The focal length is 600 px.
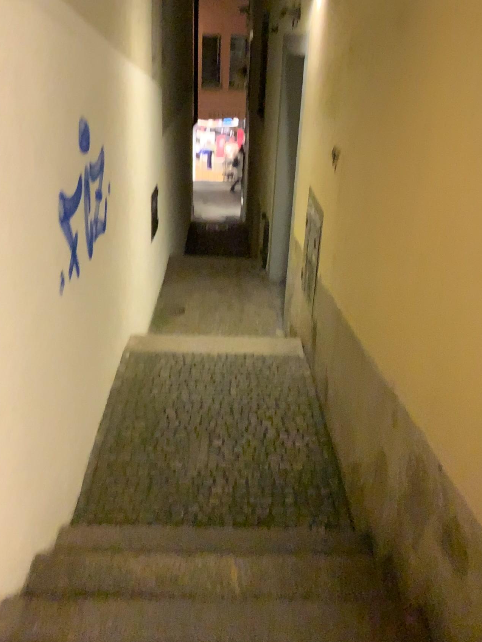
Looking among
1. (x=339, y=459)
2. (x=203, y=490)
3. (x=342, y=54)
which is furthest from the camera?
(x=342, y=54)

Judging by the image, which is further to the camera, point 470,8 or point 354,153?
point 354,153

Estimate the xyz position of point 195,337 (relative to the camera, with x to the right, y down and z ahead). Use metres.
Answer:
(-0.36, 0.13, 4.78)

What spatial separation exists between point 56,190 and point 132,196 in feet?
7.30

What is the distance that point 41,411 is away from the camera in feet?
7.01

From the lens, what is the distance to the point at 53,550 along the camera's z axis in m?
2.21

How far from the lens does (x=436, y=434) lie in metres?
1.81

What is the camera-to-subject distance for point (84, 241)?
9.43 ft

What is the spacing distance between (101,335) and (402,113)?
2039 millimetres

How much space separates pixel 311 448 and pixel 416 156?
1847 mm

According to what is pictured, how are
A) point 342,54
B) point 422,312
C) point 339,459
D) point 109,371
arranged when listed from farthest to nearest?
point 109,371, point 342,54, point 339,459, point 422,312

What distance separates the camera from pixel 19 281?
1833 millimetres

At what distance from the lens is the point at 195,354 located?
446cm

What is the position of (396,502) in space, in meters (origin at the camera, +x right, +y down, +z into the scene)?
(0.56, 0.66, 2.19)

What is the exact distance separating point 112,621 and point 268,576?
1.97 ft

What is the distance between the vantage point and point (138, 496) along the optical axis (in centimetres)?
288

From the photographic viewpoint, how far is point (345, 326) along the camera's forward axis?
322 cm

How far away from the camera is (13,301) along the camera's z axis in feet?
5.84

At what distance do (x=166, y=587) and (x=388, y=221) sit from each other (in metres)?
1.60

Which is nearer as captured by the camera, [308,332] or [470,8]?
[470,8]

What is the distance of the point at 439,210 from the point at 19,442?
58.1 inches

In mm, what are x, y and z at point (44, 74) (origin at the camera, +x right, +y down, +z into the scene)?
(-668, -842, 2058)

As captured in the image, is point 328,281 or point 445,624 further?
point 328,281
